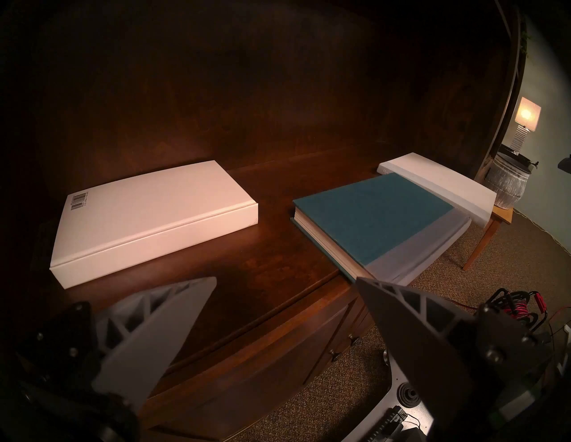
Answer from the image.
From the viewpoint, the point at (390,273) is farther than the point at (145,298) by approximately 129 mm.
The estimated depth of the point at (346,134) from the camera is 562 mm.
Comparing the point at (162,303) and the point at (308,35), the more distant object is the point at (308,35).
Straight-line distance, the point at (334,144) to the point at (424,163): 230 mm.
Seen from the camera, the point at (334,144) lies at a depth of 553 mm.
In the real scene, the point at (390,273) and the point at (346,134) are separated by 460 mm, point to point.
Straight-line distance, the point at (308,35) to the point at (162,303): 462 mm.
The point at (424,163) sits 506 mm from the camera.
